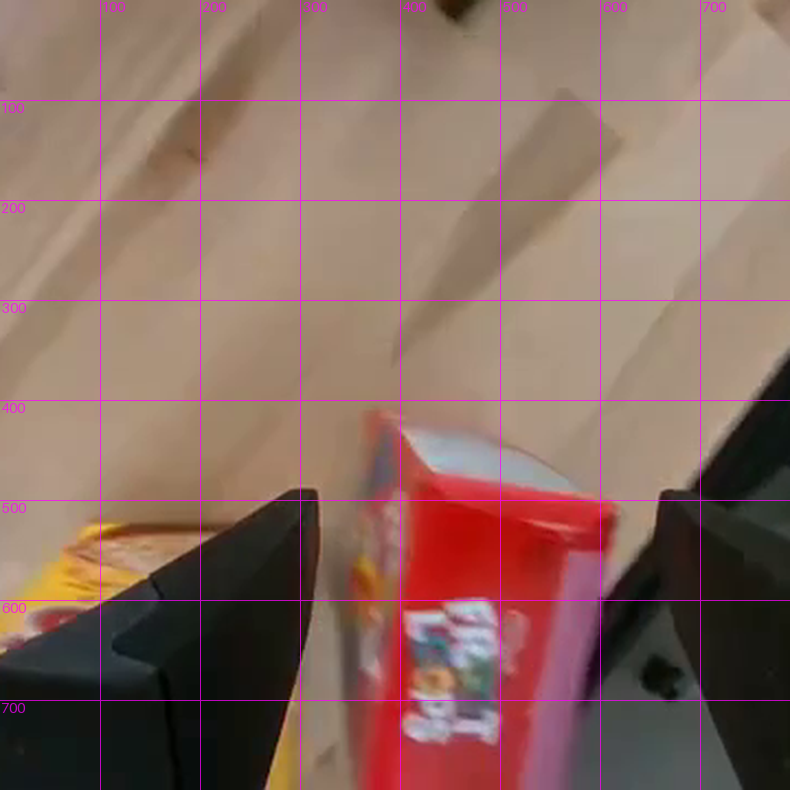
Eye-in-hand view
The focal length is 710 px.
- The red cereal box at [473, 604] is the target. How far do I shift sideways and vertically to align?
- left: 0.1 inches / down: 1.1 inches
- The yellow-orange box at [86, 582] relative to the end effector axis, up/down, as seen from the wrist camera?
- down: 2.1 inches
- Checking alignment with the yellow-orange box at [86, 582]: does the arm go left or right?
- left
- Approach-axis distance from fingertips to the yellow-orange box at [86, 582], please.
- 2.5 inches
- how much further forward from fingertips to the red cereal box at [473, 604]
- 0.8 inches
